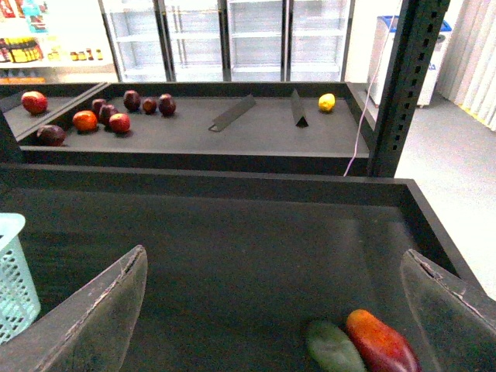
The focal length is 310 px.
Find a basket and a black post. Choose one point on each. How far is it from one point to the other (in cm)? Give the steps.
Basket: pixel (19, 302), depth ≈ 49.4 cm
Black post: pixel (422, 15), depth ≈ 57.8 cm
Offset in the image plane ≈ 86.7 cm
Depth offset = 57.8 - 49.4 = 8.4 cm
Straight-line distance = √(offset in the image plane² + depth offset²) = √(86.7² + 8.4²) = 87.1 cm
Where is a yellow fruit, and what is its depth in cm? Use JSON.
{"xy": [328, 100], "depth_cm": 133.2}
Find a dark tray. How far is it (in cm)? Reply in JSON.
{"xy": [257, 255], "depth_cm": 65.7}
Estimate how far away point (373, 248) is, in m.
0.67
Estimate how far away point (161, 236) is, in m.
0.71
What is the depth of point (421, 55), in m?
0.62
